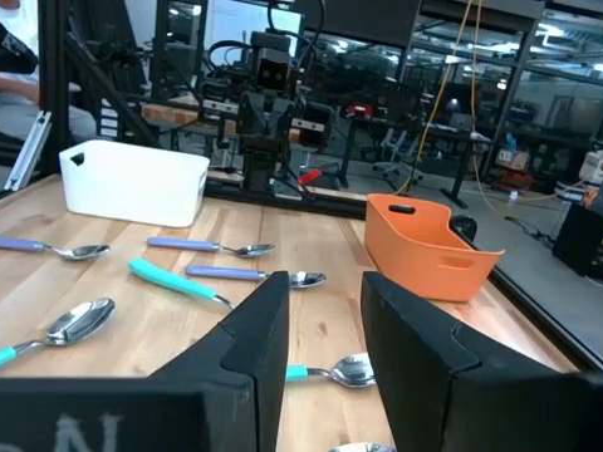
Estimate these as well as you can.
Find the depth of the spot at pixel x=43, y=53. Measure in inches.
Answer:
approx. 25.2 in
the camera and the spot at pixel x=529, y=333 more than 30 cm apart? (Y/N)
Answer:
Y
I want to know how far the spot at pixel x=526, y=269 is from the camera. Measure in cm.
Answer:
approx. 271.6 cm
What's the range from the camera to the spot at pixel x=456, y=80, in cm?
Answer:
approx. 372.1 cm
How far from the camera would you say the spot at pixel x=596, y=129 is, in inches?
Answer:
approx. 155.9 in
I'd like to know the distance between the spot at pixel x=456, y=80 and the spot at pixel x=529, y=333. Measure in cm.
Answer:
approx. 375.7 cm
